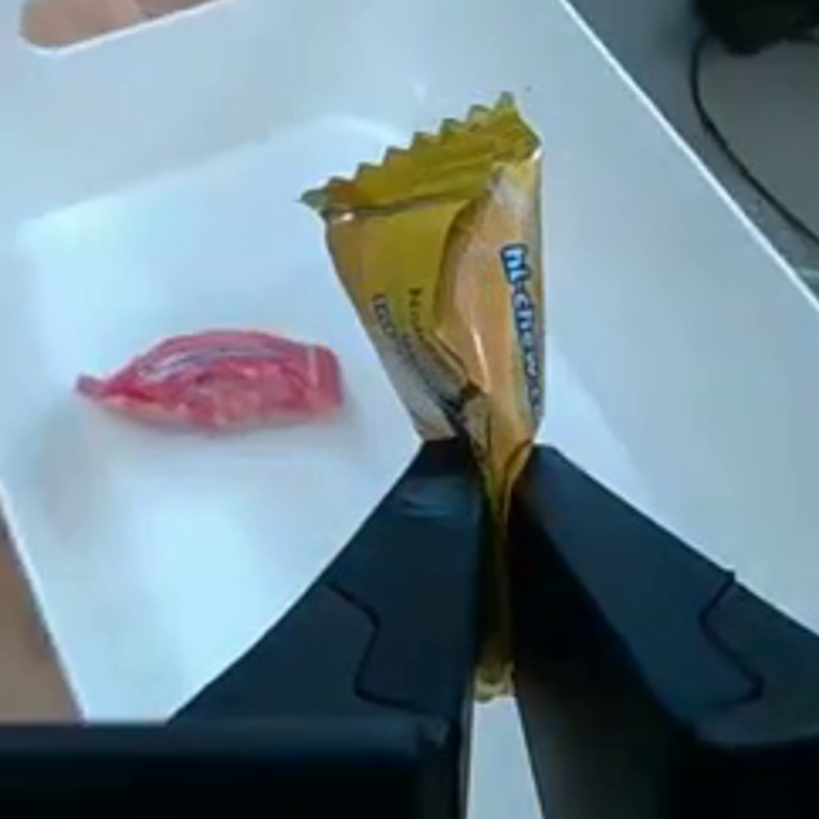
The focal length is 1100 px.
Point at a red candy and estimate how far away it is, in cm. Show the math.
Pixel: (218, 377)
Opposite edges: (79, 380), (340, 380)
Span in pixels = 340 − 79 = 261 px
Physical span ≈ 5.8 cm
Depth = focal length × physical span / span in pixels = 1100 × 5.8 / 261 = 24.4 cm
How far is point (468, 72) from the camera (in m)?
0.26
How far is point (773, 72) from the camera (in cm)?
153.1
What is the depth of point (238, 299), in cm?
26.9
